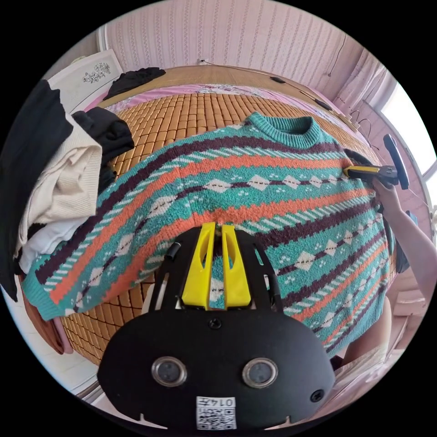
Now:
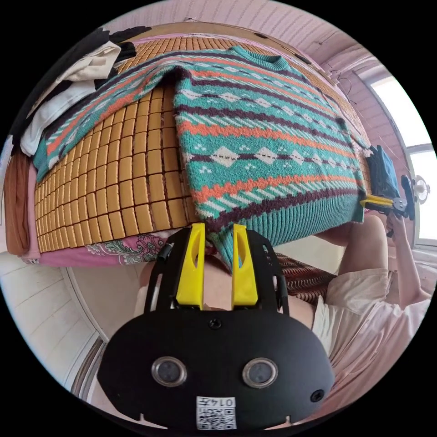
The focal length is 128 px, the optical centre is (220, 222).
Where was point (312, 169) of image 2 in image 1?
[340, 318]
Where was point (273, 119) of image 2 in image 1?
[314, 286]
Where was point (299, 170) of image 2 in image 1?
[326, 333]
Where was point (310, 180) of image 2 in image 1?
[333, 334]
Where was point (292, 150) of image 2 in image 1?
[325, 316]
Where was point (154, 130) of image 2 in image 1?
hidden
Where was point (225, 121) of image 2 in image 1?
hidden
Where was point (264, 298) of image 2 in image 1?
on the gripper
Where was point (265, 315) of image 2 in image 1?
on the gripper
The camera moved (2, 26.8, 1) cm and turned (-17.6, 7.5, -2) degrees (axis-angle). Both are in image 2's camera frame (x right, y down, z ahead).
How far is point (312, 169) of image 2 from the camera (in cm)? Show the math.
In image 1: (340, 318)
Lens distortion: too large to triangulate
Depth: about 22.1 cm
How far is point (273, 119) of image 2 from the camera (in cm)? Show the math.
In image 1: (314, 286)
Lens distortion: too large to triangulate
Depth: about 19.9 cm
